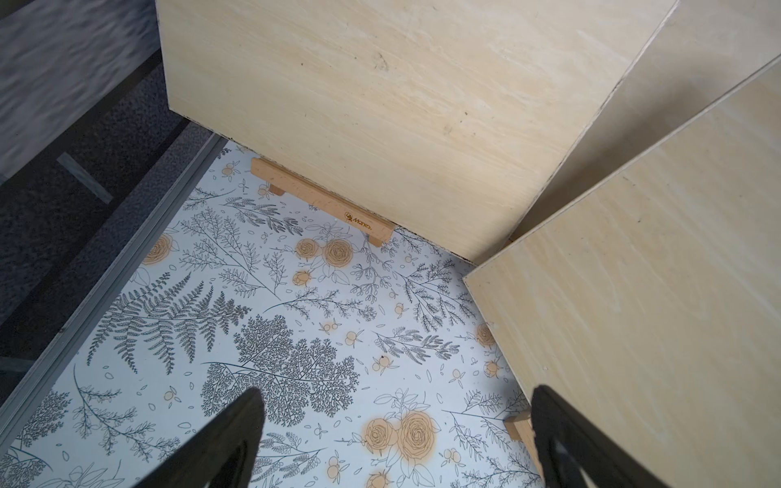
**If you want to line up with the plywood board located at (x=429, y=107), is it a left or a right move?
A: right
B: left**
A: right

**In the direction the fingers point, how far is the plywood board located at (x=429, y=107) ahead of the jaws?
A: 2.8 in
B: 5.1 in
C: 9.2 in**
C: 9.2 in

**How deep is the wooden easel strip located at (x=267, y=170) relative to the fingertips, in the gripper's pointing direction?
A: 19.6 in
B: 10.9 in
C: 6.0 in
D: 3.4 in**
B: 10.9 in

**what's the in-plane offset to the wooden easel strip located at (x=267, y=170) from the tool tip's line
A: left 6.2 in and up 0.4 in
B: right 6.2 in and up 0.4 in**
A: left 6.2 in and up 0.4 in

